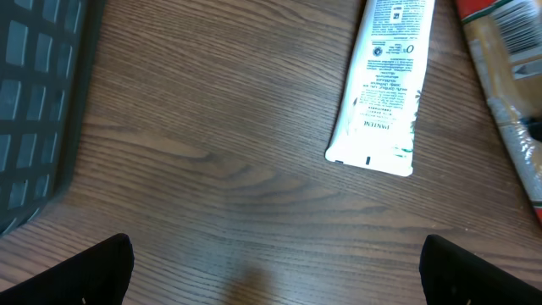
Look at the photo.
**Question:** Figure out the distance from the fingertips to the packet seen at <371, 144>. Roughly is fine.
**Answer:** 7 inches

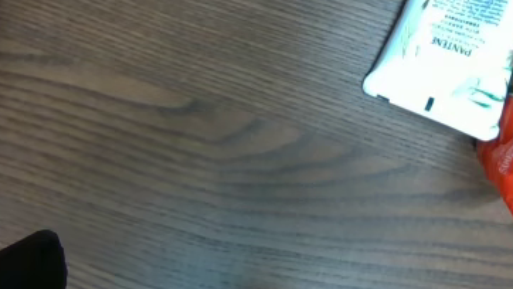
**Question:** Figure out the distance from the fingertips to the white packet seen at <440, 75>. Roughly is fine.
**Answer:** 7 inches

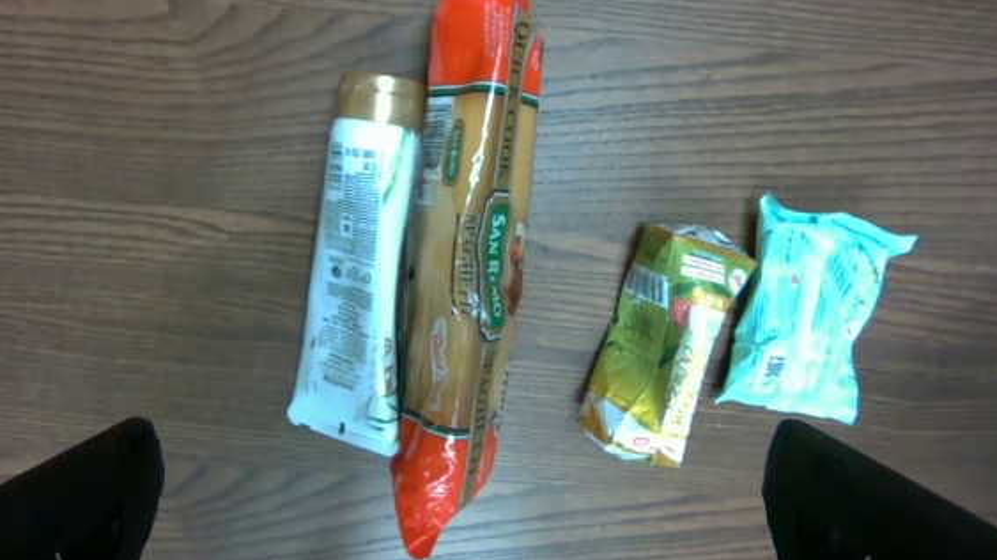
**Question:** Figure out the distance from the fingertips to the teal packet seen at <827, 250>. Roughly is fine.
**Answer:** 13 inches

